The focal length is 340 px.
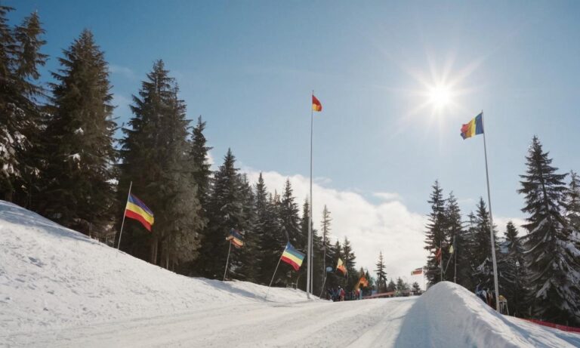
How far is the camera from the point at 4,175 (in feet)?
54.0

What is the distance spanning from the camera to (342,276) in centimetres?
6244

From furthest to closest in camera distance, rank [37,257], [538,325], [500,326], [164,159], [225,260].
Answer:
[225,260], [164,159], [538,325], [37,257], [500,326]

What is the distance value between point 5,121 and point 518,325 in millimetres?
24667

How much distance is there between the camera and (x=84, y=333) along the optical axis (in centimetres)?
740

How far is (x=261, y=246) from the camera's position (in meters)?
43.5

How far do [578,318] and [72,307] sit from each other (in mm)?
32476

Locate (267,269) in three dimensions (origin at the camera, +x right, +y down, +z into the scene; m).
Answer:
(-2.92, 12.55, 44.22)

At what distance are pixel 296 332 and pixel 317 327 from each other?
105cm

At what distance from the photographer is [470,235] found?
4931 centimetres

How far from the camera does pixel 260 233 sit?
45.5 m

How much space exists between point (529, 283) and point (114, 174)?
33.7 meters

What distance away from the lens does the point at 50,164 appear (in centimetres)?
1897

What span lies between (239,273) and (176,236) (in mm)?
14508

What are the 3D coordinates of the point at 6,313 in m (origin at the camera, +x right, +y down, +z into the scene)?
(-6.48, 3.19, 7.72)

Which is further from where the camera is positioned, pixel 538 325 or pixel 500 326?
pixel 538 325

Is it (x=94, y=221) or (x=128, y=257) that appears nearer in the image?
(x=128, y=257)

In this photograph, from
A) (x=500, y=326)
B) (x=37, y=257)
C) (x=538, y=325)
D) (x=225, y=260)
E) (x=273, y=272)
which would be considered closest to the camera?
(x=500, y=326)

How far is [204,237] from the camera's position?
3156 cm

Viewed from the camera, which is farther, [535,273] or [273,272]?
[273,272]

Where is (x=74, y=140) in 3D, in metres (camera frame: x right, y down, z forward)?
(-12.29, -1.89, 19.27)

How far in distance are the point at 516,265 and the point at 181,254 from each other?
4615cm

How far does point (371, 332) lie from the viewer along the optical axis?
29.0 ft
